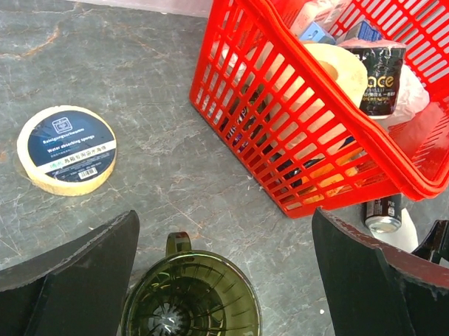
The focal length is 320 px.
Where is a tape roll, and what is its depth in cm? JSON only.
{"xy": [66, 149], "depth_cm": 37.0}
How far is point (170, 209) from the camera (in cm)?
43.4
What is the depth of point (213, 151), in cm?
49.6
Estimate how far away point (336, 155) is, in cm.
34.5
